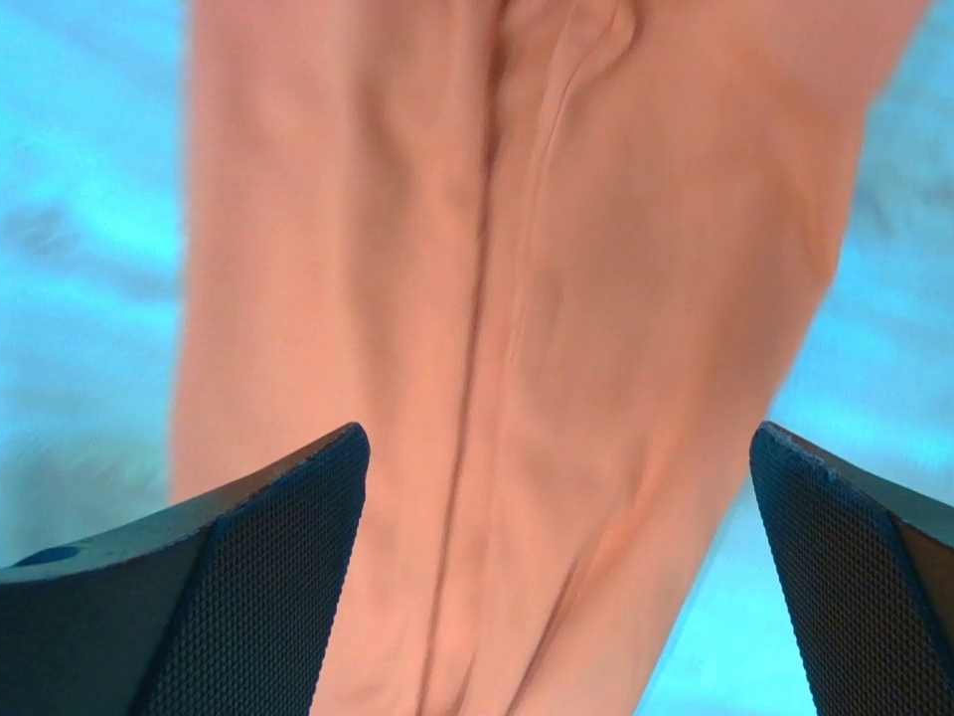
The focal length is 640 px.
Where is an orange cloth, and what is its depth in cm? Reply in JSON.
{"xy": [522, 187], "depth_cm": 20.7}
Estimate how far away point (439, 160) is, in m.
0.21
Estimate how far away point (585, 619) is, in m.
0.26
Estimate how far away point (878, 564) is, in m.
0.09
